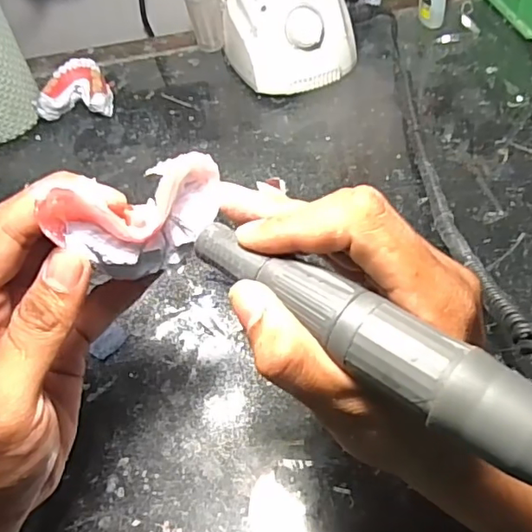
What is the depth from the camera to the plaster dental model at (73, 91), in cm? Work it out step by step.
Edges: (36, 100), (114, 100)
Real size across the line of sight ≈ 7.2 cm
Apparent size = 114 - 36 = 78 px
Focal length ≈ 550 px
Depth = focal length * real size / apparent size = 550 * 7.2 / 78 = 50.8 cm
